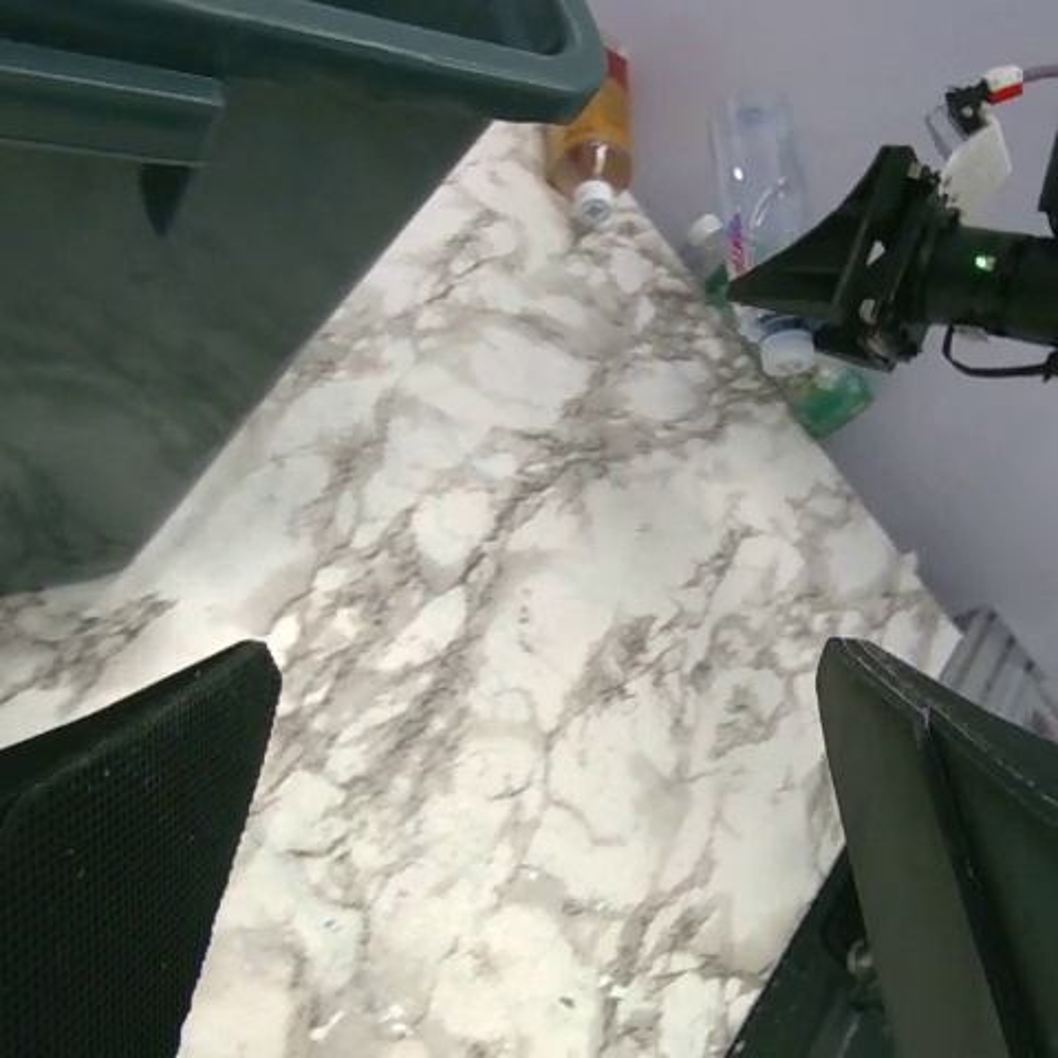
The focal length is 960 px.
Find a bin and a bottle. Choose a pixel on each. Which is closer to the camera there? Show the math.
Bin: at (20, 210), depth ≈ 19.2 cm
Bottle: at (585, 148), depth ≈ 75.5 cm
Comparison: 19.2 < 75.5
Closer to the camera: bin
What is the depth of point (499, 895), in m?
0.496
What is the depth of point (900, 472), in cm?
87.7
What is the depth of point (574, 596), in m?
0.613
